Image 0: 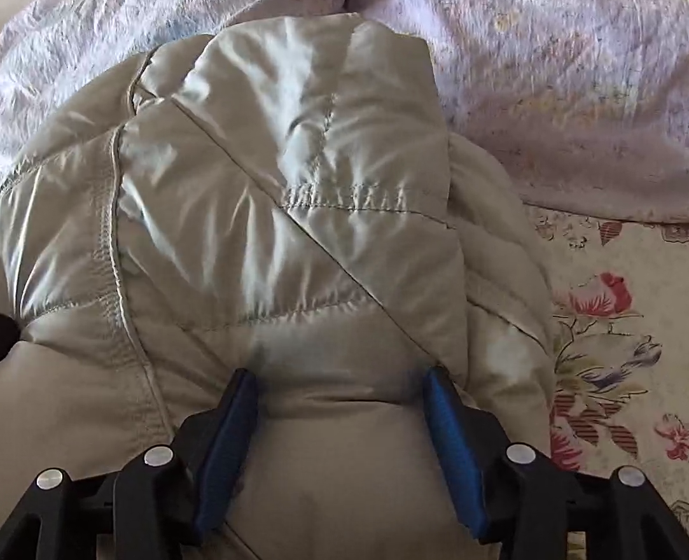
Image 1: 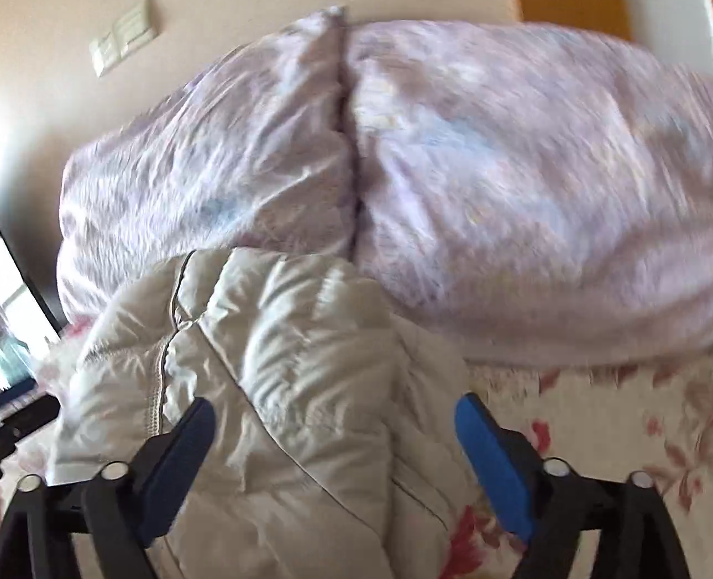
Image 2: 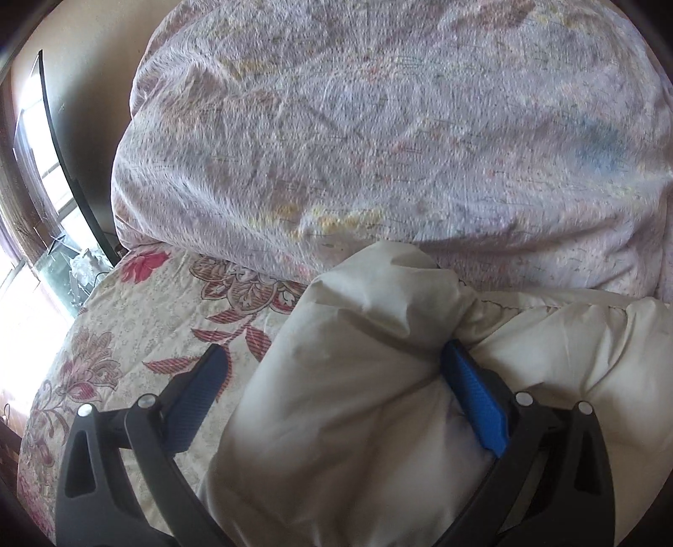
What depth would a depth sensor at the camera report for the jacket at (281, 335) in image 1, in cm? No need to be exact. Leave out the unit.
17
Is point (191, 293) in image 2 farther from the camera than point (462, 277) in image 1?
No
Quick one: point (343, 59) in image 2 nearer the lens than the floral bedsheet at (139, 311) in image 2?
Yes
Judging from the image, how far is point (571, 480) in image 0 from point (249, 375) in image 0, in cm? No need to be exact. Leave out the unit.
9
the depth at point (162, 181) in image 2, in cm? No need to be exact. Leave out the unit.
18
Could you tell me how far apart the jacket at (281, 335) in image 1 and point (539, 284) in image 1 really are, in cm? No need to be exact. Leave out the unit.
23
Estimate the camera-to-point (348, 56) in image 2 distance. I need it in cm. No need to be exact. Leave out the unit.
13
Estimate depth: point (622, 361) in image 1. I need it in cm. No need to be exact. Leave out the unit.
22
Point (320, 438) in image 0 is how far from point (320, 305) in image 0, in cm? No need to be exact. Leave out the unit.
4
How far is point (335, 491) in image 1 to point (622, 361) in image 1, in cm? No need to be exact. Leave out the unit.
26
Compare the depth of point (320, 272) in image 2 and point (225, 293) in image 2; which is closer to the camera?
point (320, 272) in image 2
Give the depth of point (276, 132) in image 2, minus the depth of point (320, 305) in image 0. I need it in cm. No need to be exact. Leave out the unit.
4
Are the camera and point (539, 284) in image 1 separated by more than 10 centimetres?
Yes
